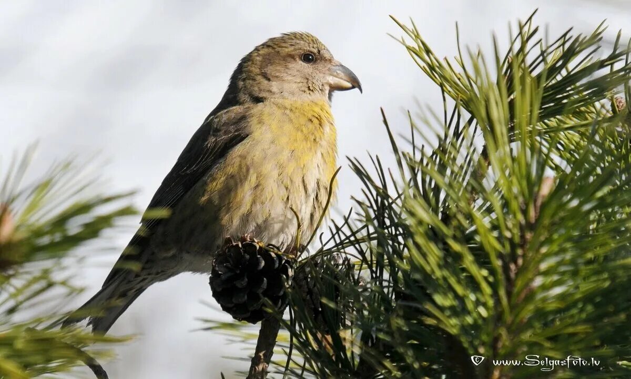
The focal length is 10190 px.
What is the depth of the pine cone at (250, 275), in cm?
384.2
